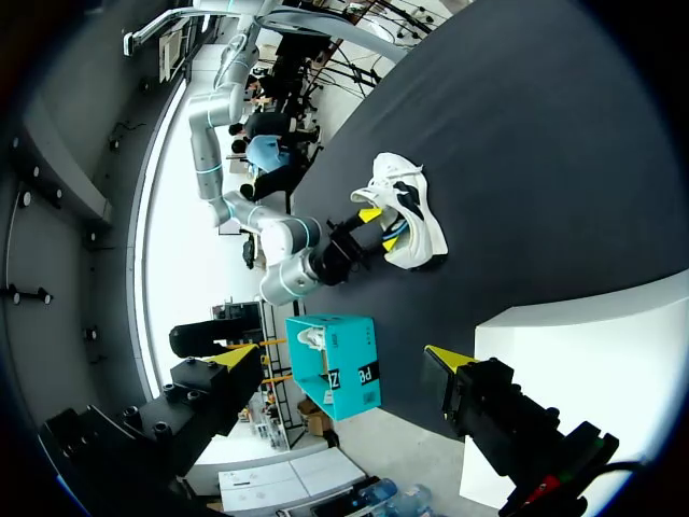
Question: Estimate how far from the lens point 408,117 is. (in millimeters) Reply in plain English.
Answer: The distance from the camera to point 408,117 is 458 mm.

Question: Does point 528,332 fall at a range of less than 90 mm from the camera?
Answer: No

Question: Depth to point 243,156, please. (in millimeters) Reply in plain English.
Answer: The depth of point 243,156 is 3341 mm.

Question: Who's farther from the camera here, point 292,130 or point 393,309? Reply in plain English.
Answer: Of point 292,130 and point 393,309, the one farther from the camera is point 292,130.

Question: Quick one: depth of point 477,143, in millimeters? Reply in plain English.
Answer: Point 477,143 has a depth from the camera of 321 mm.

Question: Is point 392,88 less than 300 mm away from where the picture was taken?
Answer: No

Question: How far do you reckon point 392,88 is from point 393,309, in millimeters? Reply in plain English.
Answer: Taking depth into account, point 392,88 and point 393,309 are 610 mm apart.

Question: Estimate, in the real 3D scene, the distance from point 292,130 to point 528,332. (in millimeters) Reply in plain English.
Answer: The real-world distance between point 292,130 and point 528,332 is approximately 3526 mm.

